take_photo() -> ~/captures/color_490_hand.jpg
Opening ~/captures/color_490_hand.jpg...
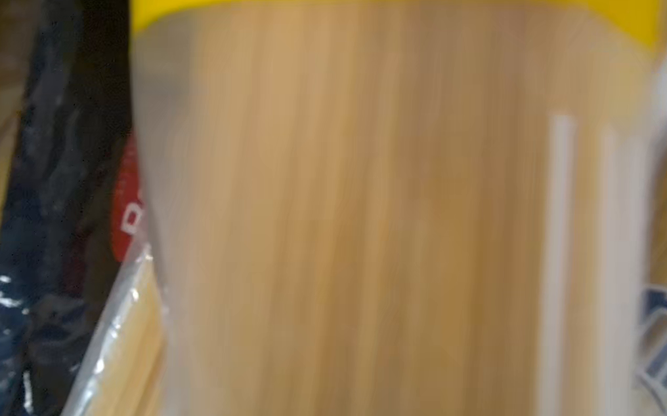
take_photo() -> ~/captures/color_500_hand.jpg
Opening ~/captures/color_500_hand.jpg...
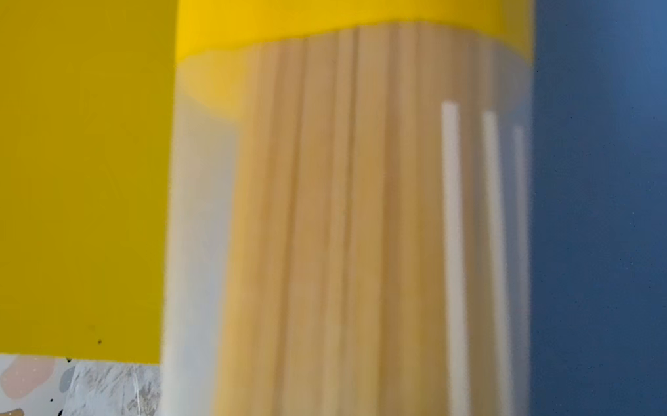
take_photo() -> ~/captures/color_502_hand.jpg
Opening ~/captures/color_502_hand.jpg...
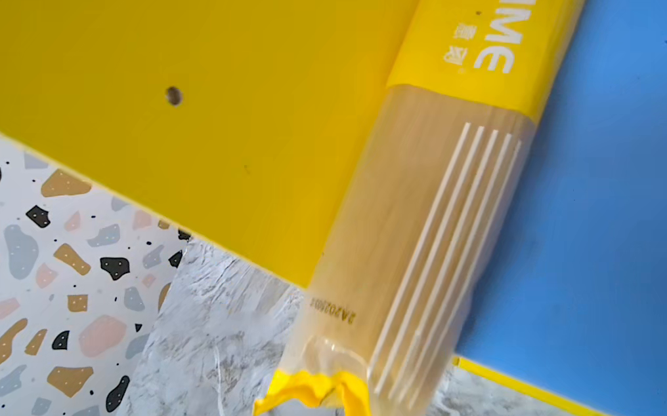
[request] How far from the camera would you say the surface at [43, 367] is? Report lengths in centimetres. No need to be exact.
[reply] The depth is 58 centimetres.
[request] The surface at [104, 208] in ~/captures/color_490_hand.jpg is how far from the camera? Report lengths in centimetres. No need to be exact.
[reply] The surface at [104, 208] in ~/captures/color_490_hand.jpg sits about 9 centimetres away.
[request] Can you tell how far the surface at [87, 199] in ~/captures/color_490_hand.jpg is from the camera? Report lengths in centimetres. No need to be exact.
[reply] It's about 9 centimetres away.
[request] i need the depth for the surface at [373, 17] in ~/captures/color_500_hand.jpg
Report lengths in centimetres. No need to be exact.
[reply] The surface at [373, 17] in ~/captures/color_500_hand.jpg sits about 6 centimetres away.
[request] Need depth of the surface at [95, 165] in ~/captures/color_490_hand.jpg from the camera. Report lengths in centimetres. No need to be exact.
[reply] The camera is 9 centimetres from the surface at [95, 165] in ~/captures/color_490_hand.jpg.
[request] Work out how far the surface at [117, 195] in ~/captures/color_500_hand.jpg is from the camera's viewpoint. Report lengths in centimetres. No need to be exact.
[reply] That's 16 centimetres.
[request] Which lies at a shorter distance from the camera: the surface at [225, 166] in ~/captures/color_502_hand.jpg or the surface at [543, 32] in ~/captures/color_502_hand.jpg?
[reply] The surface at [225, 166] in ~/captures/color_502_hand.jpg is closer to the camera.
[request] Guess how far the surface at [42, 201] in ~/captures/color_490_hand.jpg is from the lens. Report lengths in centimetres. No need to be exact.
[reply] 8 centimetres.
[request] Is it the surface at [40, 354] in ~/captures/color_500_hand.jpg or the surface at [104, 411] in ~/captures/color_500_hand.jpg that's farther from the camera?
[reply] The surface at [104, 411] in ~/captures/color_500_hand.jpg is deeper.
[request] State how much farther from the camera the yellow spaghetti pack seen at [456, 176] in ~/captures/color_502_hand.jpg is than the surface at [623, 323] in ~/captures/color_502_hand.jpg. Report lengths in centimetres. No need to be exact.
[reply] Something like 3 centimetres.
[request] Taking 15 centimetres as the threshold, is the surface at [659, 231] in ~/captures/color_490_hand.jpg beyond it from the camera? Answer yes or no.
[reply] No
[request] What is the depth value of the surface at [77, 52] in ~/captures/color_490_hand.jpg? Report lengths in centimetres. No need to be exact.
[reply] The depth is 8 centimetres.
